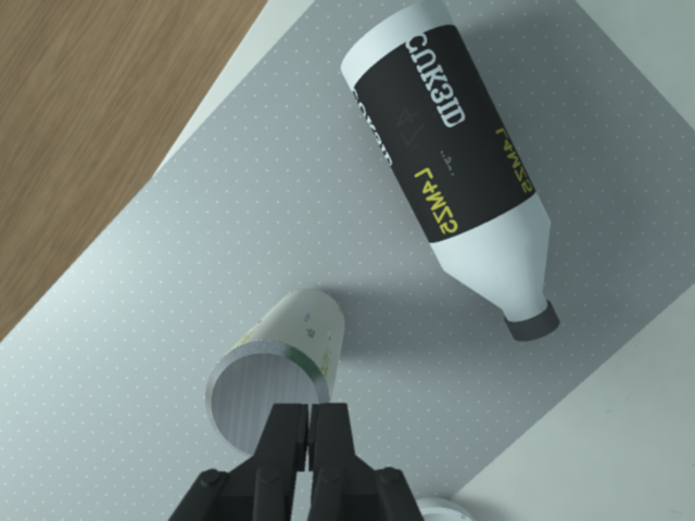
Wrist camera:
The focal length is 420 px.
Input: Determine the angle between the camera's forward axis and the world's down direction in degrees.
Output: 7 deg
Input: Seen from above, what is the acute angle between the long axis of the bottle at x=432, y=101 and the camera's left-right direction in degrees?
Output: 62 deg
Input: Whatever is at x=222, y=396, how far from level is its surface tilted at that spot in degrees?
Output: 0 deg
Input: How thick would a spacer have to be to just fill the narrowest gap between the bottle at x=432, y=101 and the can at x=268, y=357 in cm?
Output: 7 cm
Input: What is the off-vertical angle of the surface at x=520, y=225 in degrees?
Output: 74 deg
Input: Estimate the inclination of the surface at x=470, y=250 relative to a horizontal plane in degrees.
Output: 34 deg
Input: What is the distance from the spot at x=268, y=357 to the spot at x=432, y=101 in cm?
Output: 15 cm
